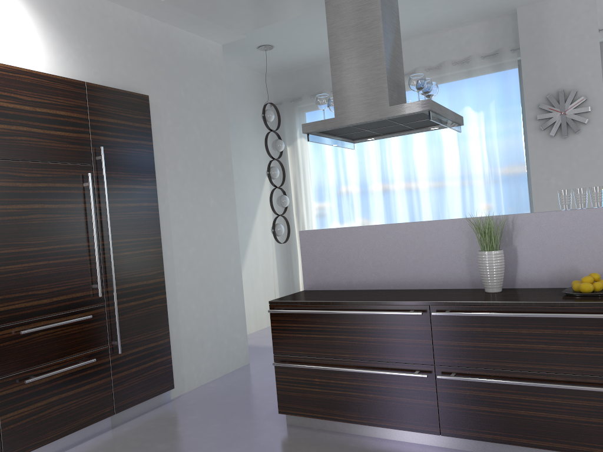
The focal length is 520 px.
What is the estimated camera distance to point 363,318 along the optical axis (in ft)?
10.4

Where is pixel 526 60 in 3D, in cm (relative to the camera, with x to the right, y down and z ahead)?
(245, -180, 569)

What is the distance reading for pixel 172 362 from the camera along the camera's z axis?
171 inches

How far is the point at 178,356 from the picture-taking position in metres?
4.40

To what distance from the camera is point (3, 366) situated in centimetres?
310

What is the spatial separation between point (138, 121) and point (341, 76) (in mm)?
1645

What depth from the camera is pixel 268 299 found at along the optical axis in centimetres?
711

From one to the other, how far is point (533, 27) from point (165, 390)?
17.0ft

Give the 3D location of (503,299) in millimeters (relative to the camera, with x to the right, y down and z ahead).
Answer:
(1082, 396, 2801)

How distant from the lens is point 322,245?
3814 mm

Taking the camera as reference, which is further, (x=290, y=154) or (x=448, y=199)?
(x=290, y=154)

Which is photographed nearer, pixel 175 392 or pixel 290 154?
pixel 175 392

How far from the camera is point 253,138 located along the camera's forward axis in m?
7.07

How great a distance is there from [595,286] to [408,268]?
1.12m

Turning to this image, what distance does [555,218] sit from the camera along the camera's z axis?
303 cm

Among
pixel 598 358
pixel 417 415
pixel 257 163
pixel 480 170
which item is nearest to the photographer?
pixel 598 358

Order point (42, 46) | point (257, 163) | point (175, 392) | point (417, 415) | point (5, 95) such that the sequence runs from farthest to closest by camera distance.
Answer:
point (257, 163) > point (175, 392) > point (42, 46) > point (5, 95) > point (417, 415)

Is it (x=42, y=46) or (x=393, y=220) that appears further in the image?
(x=393, y=220)

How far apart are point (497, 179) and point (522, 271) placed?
3121mm

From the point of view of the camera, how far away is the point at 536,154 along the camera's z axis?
5685mm

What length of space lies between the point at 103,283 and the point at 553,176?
463 centimetres

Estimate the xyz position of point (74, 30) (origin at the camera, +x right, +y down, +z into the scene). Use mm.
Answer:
(-1634, -1405, 3758)

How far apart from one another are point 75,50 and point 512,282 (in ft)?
11.0
